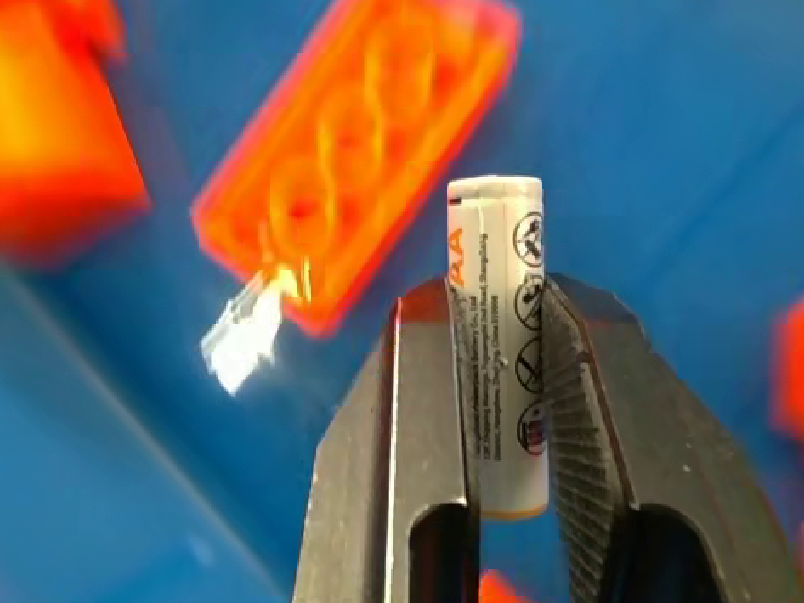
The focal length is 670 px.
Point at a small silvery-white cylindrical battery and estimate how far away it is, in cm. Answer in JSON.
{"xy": [495, 213], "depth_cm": 9.4}
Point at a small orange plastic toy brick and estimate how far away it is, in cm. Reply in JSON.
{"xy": [403, 65], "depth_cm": 13.1}
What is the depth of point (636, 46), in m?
0.131
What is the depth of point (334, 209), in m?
0.128
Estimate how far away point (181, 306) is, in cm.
13.5
